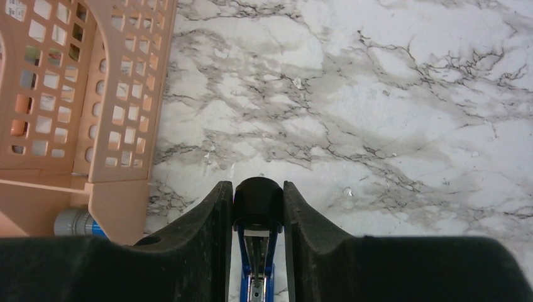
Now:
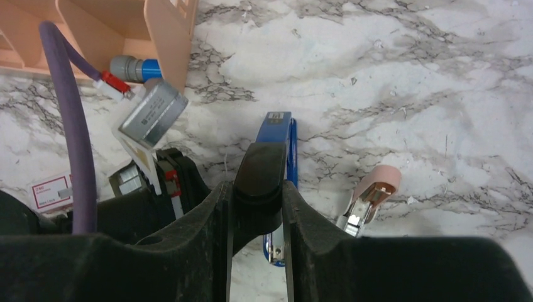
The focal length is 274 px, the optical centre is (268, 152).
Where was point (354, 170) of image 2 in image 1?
out of view
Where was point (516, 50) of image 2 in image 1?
[478, 200]
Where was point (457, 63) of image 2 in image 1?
[426, 213]
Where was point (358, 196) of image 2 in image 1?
out of view
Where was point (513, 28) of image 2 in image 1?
[475, 179]
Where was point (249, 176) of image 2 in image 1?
moved
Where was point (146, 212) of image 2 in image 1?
out of view
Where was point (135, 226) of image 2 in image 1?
out of view
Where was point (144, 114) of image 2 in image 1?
out of view
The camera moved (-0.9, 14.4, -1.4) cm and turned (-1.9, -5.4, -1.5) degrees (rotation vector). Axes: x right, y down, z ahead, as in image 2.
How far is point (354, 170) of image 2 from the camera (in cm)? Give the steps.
In image 1: out of view, so can't triangulate
Estimated depth ≈ 27.9 cm
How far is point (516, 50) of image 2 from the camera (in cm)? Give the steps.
In image 1: (478, 200)
Lens distortion: small
Corrected for the turn = (478, 200) rotated by (1.9, 5.4, 1.5) degrees = (520, 200)
Parallax in y = 200 − 50 = 150 px
Pixels from centre = 200 − 152 = 48 px
Depth = (focal length × move down − pixels from centre × move ahead) / parallax = (274 × 14.4 − 48 × (-1.4)) / 150 = (3945.6 − (-67.2)) / 150 = 4012.8 / 150 = 26.8 cm
